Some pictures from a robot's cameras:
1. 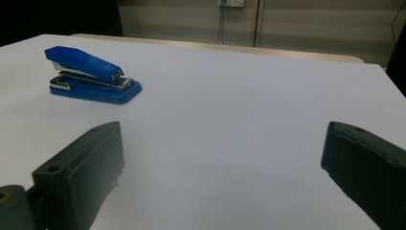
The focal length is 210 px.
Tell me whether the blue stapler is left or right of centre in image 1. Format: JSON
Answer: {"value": "left"}
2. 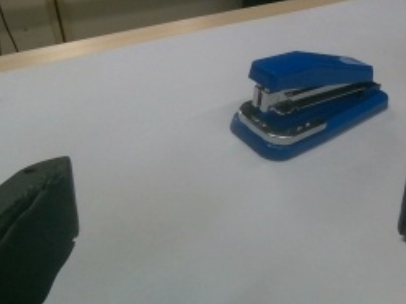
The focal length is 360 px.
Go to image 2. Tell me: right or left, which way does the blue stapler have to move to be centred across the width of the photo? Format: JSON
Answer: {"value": "left"}
